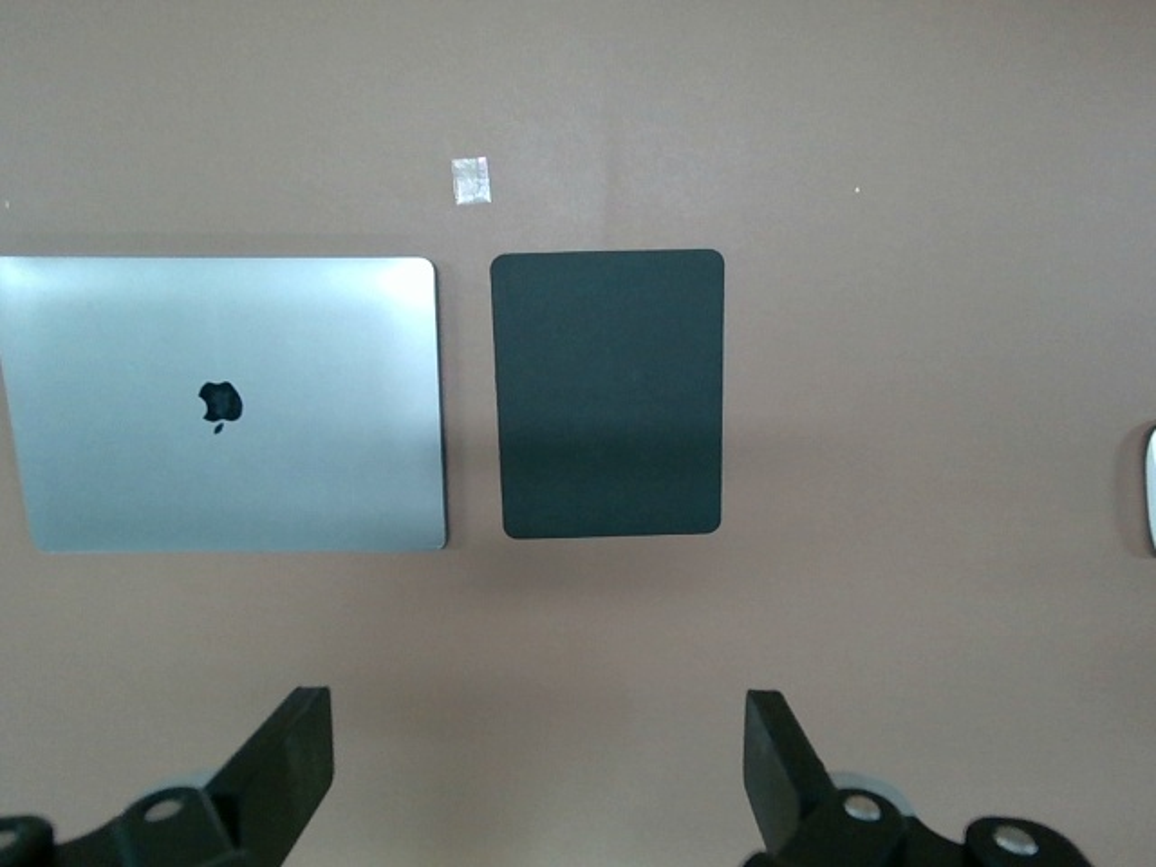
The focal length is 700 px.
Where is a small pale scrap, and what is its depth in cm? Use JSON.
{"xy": [472, 172], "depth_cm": 47.2}
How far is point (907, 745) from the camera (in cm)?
57.2
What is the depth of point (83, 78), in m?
0.454
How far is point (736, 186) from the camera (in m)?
0.477
